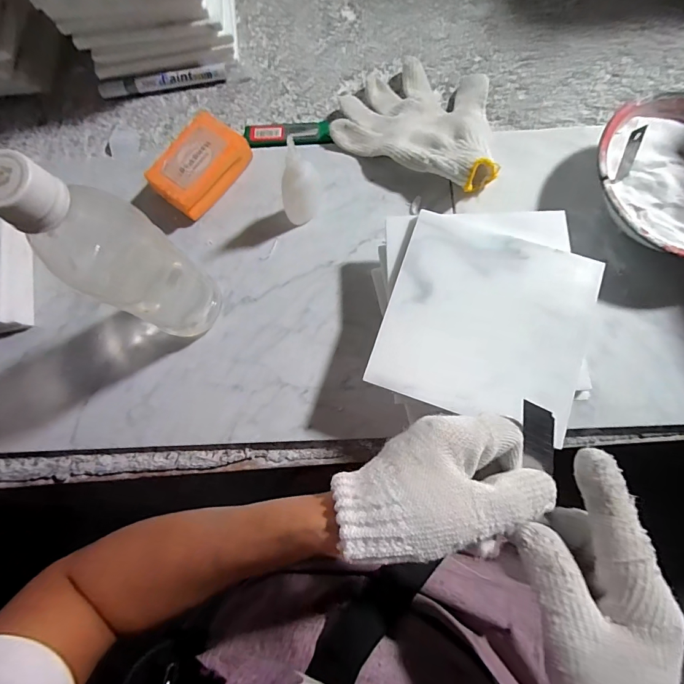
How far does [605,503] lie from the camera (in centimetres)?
21.0

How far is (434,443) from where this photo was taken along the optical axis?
0.215 meters

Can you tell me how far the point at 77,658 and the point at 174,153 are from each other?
0.398 m

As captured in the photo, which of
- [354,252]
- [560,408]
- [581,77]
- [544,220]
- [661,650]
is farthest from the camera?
[581,77]

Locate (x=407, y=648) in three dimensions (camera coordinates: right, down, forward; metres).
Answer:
(0.049, 0.229, 0.286)

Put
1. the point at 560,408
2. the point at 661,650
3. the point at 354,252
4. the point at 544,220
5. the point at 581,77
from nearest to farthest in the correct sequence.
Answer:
the point at 661,650, the point at 560,408, the point at 544,220, the point at 354,252, the point at 581,77

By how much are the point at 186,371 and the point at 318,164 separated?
9.72 inches

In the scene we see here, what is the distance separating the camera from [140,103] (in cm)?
43.6

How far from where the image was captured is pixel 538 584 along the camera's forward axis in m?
0.215

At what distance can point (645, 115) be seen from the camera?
1.170 ft

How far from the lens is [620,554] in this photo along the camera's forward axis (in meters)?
0.202

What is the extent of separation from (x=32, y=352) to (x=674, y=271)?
2.022ft

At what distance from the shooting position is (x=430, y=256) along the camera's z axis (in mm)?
312

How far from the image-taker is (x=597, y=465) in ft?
0.706

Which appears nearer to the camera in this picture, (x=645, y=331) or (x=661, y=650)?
(x=661, y=650)

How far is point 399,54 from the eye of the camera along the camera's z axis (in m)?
0.436

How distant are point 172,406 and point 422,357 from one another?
23.2cm

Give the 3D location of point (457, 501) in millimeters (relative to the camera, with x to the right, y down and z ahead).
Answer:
(61, 84, 202)

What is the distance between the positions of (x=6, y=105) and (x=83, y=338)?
0.299 metres

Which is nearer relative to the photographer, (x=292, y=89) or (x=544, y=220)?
(x=544, y=220)

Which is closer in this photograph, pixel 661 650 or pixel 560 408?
pixel 661 650

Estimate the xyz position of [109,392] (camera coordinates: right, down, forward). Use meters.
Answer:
(-0.216, 0.047, 0.357)

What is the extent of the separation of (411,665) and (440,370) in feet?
0.703
